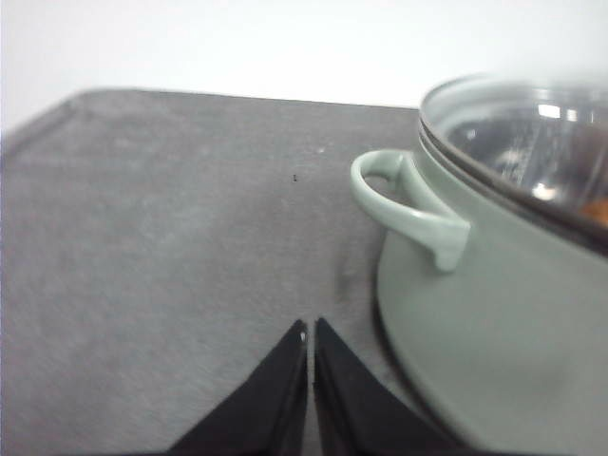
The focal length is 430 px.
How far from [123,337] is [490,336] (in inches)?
8.53

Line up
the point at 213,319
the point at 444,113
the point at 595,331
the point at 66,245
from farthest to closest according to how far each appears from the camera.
the point at 66,245
the point at 213,319
the point at 444,113
the point at 595,331

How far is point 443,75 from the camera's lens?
2.319 feet

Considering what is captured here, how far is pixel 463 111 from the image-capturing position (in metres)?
0.27

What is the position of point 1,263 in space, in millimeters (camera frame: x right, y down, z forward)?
(-235, 27, 323)

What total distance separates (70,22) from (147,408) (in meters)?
0.65

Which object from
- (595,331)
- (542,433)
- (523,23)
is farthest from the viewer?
(523,23)

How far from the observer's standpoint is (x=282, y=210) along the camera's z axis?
41.9 cm

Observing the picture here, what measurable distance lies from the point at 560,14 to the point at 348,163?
0.44m

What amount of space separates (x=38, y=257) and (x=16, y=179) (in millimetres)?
149

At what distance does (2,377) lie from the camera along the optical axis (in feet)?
0.80

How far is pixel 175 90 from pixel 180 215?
390mm

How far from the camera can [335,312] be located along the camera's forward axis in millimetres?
307

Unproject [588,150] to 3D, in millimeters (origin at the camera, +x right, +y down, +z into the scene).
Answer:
(198, -56, 316)

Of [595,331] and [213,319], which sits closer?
[595,331]

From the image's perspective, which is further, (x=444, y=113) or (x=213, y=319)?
(x=213, y=319)

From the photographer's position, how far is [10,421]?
221mm

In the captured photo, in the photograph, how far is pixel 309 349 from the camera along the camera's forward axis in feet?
0.52

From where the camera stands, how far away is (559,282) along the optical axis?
0.497 feet

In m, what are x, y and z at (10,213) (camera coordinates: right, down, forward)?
(-0.267, -0.012, 0.379)

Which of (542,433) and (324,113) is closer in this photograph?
(542,433)

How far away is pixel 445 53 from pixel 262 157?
1.216 ft

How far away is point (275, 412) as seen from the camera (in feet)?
0.26
